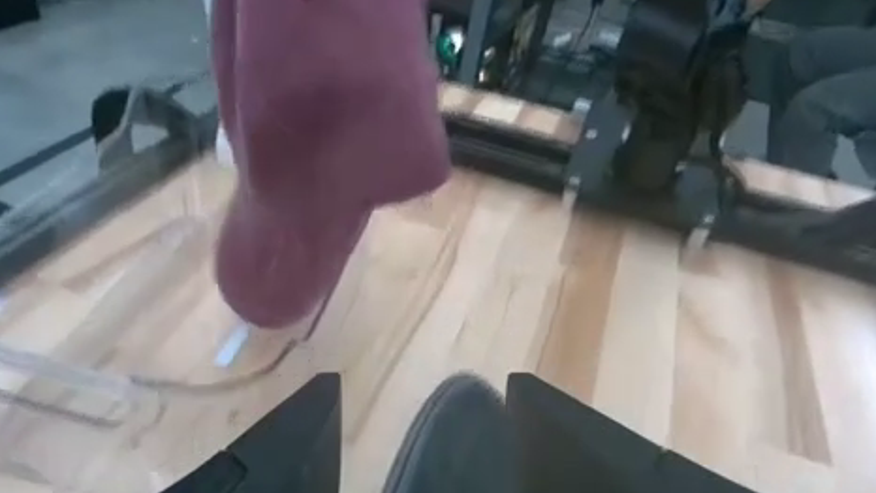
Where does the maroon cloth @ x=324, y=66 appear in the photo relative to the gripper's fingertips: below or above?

Above

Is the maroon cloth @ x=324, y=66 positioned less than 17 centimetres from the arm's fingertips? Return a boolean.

True

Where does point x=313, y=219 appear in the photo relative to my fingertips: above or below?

Above

